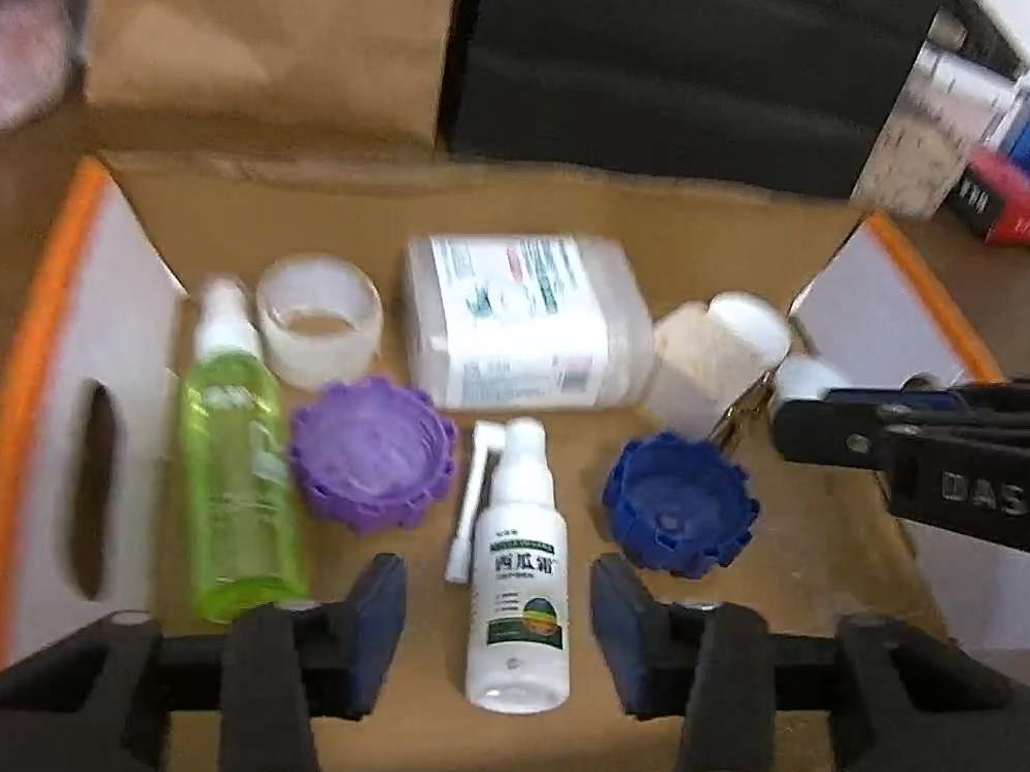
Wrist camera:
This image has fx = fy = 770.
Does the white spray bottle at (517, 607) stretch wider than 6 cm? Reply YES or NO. NO.
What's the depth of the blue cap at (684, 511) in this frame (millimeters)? 256 mm.
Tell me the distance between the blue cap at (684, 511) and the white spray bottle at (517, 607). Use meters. 0.079 m.
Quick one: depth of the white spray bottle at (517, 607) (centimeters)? 20.6 cm.
